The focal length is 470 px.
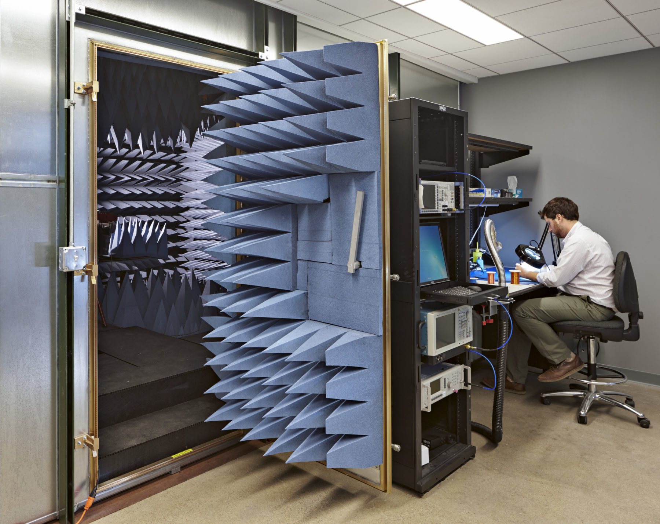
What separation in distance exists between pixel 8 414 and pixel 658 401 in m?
4.43

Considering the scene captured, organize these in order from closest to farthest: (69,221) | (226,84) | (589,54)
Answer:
(69,221) → (226,84) → (589,54)

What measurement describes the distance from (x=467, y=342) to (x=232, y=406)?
1431 mm

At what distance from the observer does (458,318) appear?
2.68 metres

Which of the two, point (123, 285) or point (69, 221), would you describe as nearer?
point (69, 221)

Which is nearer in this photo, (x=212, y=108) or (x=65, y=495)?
(x=65, y=495)

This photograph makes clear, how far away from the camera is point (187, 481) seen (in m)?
2.68

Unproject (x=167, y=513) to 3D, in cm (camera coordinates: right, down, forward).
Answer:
(-81, 126, 238)

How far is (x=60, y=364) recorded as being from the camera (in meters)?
2.29

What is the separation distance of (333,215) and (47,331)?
1503 millimetres

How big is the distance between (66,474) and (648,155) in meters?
4.86

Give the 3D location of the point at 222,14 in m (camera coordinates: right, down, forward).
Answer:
(-0.65, -1.49, 2.85)

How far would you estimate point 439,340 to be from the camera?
2551mm

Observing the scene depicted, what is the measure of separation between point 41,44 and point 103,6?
0.37 metres

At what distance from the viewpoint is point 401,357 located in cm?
251

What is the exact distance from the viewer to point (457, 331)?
268cm

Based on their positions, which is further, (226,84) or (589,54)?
(589,54)

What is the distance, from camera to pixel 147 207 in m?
2.84

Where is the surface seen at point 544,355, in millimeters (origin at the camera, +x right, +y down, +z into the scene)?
(1687, 737, 3734)

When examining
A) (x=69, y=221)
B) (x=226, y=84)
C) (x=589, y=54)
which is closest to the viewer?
(x=69, y=221)

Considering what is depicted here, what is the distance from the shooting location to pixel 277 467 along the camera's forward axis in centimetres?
281

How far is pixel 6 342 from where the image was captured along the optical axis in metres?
2.15

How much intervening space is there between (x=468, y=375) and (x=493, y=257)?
0.76 m
